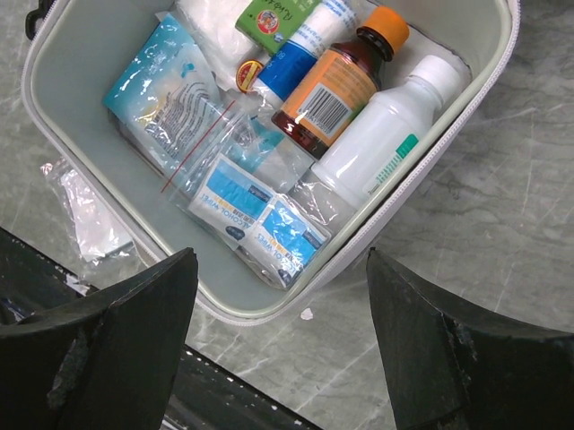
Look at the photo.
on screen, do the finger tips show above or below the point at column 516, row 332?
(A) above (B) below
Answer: (A) above
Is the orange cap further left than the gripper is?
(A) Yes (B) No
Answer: (B) No
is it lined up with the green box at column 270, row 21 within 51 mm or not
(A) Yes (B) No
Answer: (A) Yes
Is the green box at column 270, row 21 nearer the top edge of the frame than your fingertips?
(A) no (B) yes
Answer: (B) yes
